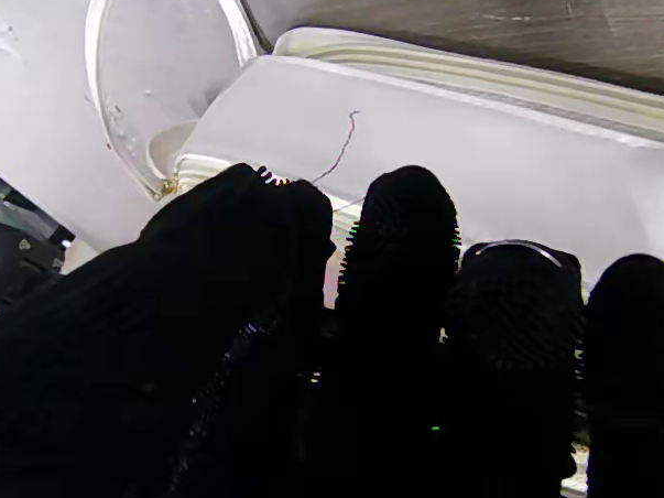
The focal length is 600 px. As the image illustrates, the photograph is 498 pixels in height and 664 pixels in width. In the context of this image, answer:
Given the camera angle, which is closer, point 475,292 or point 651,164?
point 475,292

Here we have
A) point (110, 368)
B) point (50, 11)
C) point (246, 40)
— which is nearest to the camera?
point (110, 368)

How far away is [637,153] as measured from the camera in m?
0.181

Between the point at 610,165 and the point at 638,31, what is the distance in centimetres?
4.0

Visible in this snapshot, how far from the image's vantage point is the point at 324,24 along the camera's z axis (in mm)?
248

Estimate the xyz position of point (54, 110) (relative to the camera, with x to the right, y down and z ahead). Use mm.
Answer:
(-255, -127, 544)

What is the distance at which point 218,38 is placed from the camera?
0.962ft

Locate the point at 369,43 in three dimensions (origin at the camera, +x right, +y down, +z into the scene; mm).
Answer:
(15, -81, 236)

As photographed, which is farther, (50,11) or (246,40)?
(50,11)

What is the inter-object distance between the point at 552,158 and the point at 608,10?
0.046 metres

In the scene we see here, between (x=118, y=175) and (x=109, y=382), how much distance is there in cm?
58.3

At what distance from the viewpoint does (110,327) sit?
0.068 m

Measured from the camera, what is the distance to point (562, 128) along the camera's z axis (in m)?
0.191

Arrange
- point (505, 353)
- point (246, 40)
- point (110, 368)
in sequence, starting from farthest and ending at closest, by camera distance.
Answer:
1. point (246, 40)
2. point (505, 353)
3. point (110, 368)

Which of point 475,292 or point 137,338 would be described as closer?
point 137,338

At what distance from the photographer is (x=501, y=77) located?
209 mm

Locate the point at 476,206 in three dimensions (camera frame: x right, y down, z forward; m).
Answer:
(0.046, -0.014, 0.191)

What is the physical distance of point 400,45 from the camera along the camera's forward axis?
23.0 centimetres

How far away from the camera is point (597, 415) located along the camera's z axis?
98mm

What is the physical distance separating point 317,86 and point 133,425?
0.188m

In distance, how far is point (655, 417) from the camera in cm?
9.3

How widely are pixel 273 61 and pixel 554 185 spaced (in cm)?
12.7

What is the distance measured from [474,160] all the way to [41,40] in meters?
0.359
